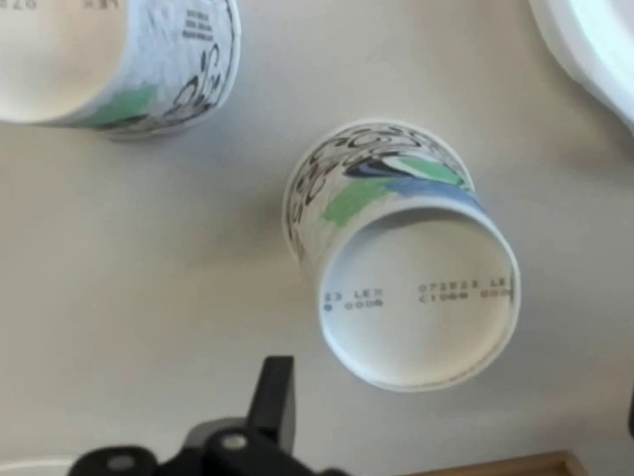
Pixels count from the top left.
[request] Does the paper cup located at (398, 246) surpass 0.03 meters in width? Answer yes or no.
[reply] yes
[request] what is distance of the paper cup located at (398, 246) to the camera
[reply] roughly 16.8 centimeters
